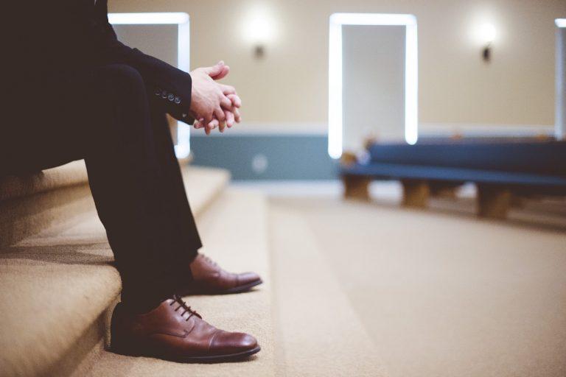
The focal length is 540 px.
Is the brown leather dress shoe near <175, 336> more than 2 metres from where the picture was taken?
(A) Yes
(B) No
Answer: (B)
depth from camera for the shoe sole near <196, 358>
(A) 1.042 metres
(B) 0.725 metres
Answer: (A)
Q: distance between the shoe toe cap near <233, 342> and the spot at <9, 108>?
(A) 0.129 metres
(B) 0.363 metres
(C) 0.217 metres
(D) 0.608 metres
Answer: (D)
Please tell me the depth of the shoe toe cap near <233, 342> as seen from the camera.
(A) 0.570 metres
(B) 1.943 metres
(C) 3.586 metres
(D) 1.052 metres
Answer: (D)
What's the distance to the spot at <66, 102> from the camera position?
(A) 3.252 metres
(B) 1.009 metres
(C) 0.562 metres
(D) 1.811 metres
Answer: (B)
What's the z-distance of the spot at <122, 208> from the camera?
(A) 0.994 metres
(B) 0.656 metres
Answer: (A)
Work out how far the spot at <9, 108> is from the camera's viewpoint.
(A) 1.630 metres
(B) 0.989 metres
(C) 0.364 metres
(D) 0.600 metres
Answer: (B)
